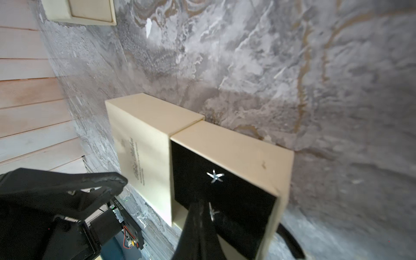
In the approach direction, what's the distance between the fingertips and the cream drawer-style jewelry box near (143,125)? No need to be exact.
Answer: ~2 cm
left/right + up/down from the tool axis to the cream drawer-style jewelry box near (143,125)
No need to be exact.
Answer: Left by 4 cm / up by 5 cm
